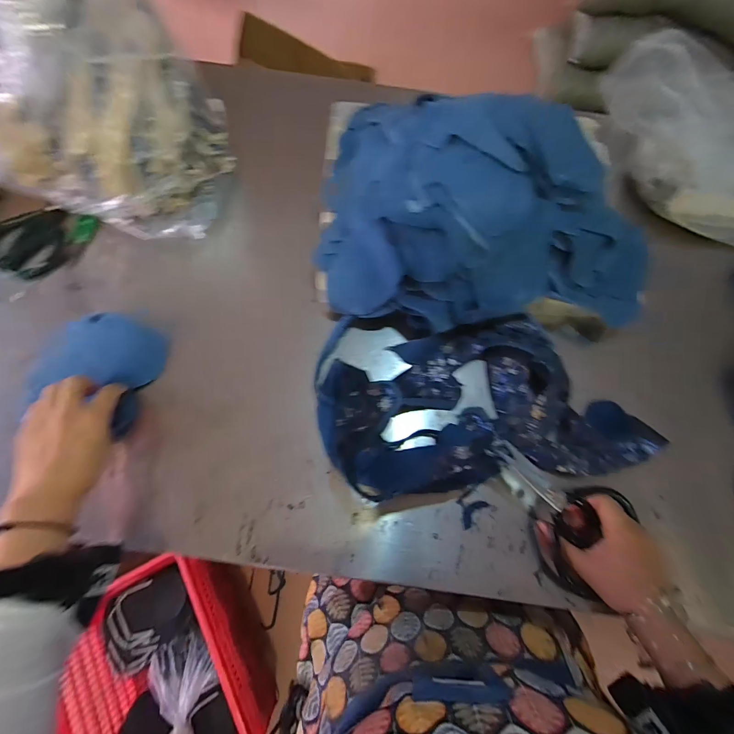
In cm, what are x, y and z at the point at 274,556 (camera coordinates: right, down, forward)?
(-10.3, 21.0, 39.1)

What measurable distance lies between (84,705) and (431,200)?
132.9cm

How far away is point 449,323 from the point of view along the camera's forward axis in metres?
0.454

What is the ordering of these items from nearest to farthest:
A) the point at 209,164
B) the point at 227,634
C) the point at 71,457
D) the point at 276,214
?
the point at 71,457 < the point at 209,164 < the point at 276,214 < the point at 227,634

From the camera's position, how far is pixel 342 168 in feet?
1.707

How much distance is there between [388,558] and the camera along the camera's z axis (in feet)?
1.295

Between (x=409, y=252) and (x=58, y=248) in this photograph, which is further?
(x=58, y=248)

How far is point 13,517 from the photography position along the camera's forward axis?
301mm

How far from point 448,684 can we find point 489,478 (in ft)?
0.669

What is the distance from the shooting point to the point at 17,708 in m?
0.251

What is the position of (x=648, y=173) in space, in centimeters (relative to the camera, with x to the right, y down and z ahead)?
(46.0, -31.7, 57.8)

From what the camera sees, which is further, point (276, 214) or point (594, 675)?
point (276, 214)

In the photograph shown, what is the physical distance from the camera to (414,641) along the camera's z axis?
407 mm

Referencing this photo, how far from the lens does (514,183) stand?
16.12 inches

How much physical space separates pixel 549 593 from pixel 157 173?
2.336 ft

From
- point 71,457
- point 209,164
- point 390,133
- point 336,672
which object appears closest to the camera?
point 71,457

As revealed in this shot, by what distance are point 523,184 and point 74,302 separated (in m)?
0.632

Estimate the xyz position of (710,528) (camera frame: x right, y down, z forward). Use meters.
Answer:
(0.497, 0.233, 0.512)

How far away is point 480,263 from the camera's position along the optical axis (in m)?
0.431

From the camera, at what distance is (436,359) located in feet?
1.551

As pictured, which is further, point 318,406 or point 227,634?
point 227,634

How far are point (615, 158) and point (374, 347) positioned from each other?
0.568 metres

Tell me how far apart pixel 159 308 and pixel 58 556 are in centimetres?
37.6
